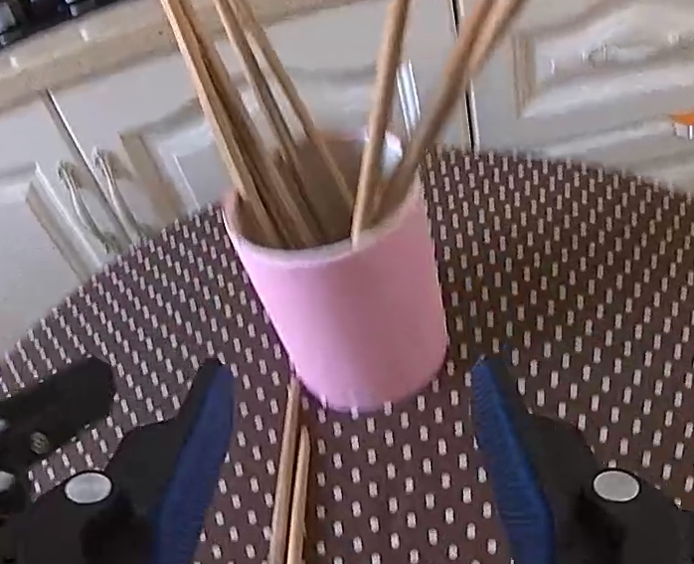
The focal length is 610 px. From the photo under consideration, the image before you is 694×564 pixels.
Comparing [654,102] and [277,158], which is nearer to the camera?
[277,158]

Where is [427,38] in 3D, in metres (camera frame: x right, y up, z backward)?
(0.074, 0.222, -0.526)

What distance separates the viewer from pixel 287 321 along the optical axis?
0.253 meters

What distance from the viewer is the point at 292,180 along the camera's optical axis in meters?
0.258

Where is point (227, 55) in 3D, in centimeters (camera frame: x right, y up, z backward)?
(-10.9, 20.3, -51.9)

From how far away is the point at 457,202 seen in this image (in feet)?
1.215

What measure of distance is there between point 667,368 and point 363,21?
15.42 inches

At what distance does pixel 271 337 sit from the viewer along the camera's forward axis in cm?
33.4

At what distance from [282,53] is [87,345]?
1.036ft

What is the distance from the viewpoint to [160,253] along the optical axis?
399 millimetres

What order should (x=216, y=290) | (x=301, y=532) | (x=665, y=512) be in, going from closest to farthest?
1. (x=665, y=512)
2. (x=301, y=532)
3. (x=216, y=290)

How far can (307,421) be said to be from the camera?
0.293 m

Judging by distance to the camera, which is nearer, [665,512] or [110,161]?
[665,512]

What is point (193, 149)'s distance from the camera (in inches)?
23.47

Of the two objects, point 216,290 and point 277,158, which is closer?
point 277,158

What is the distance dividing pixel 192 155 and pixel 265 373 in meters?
0.352

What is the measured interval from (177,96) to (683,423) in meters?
0.496

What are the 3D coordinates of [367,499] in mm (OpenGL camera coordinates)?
(9, -97, -261)

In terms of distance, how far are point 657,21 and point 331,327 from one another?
1.671ft

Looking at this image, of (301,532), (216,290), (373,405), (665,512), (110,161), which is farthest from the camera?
(110,161)

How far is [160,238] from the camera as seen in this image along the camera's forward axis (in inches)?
16.11

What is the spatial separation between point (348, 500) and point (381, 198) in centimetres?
13.8

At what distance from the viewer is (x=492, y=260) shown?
33.6 centimetres
